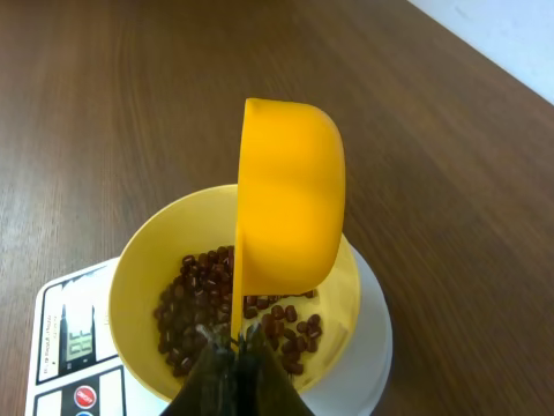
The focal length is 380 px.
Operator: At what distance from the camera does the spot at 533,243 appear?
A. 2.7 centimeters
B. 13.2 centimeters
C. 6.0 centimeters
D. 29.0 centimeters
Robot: D
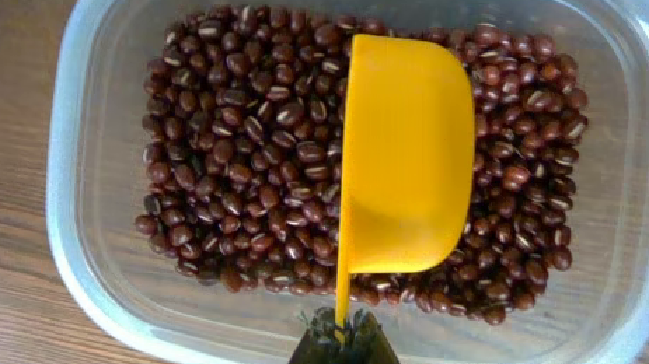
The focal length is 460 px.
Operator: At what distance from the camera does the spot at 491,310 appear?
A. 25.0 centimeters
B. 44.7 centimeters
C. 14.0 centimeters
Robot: C
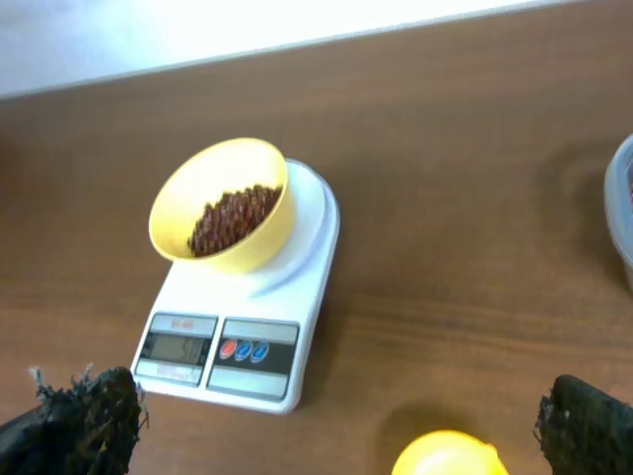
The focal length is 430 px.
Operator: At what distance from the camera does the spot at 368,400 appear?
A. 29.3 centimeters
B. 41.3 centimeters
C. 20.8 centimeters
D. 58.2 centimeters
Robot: A
